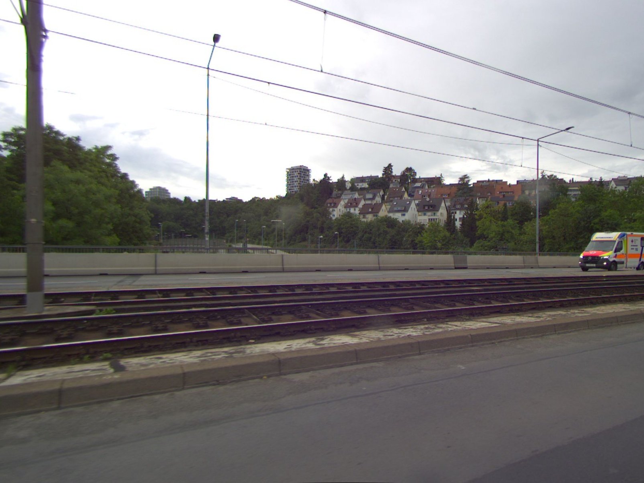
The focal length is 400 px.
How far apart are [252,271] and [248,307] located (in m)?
11.0

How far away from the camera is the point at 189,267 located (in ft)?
62.7

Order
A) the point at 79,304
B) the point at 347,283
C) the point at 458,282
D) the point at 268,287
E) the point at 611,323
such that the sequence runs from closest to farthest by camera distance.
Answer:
the point at 611,323 < the point at 79,304 < the point at 268,287 < the point at 347,283 < the point at 458,282

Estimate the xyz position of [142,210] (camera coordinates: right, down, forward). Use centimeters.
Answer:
(-1531, -254, 3527)

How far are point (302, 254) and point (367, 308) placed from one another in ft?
42.3

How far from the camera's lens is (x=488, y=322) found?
7286mm

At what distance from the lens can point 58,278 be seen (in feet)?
48.7

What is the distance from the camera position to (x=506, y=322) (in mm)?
7199

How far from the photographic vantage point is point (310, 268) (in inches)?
852

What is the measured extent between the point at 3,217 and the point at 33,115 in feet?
55.7

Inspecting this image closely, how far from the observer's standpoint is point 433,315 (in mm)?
8225

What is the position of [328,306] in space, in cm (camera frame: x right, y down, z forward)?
(16, 139, 881)

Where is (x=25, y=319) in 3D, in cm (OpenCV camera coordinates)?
(-498, 127, 707)

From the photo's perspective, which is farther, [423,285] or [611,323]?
[423,285]

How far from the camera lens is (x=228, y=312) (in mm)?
7881

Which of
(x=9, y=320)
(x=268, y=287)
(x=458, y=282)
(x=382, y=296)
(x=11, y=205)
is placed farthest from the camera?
(x=11, y=205)

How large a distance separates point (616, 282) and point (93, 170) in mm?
33398

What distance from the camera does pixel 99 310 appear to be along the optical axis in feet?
25.3

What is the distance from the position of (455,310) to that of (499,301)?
2.58m

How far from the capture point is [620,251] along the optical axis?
25.5m

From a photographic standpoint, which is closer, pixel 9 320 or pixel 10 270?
pixel 9 320

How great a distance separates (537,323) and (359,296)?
186 inches

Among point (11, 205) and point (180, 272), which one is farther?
point (11, 205)
